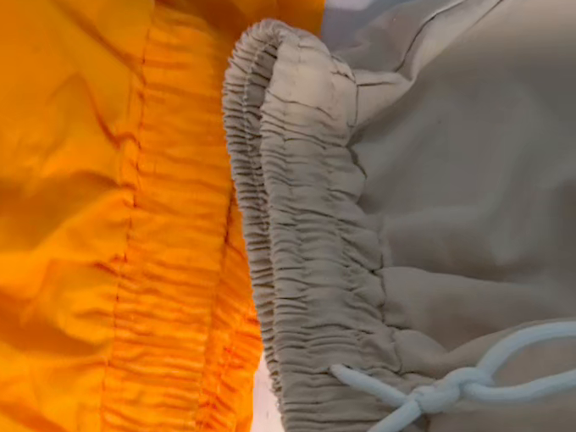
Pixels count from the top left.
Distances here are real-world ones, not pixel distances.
How far from pixel 534,173 is pixel 120,41?
=> It's about 7.0 in.
How far into the scene is pixel 407,91, counting from the camera?
=> Looks like 10.5 in.
depth from camera for pixel 165,403
=> Close to 9.3 in.
Estimate the distance from the camera to pixel 120,41.
=> Looks like 9.4 in.
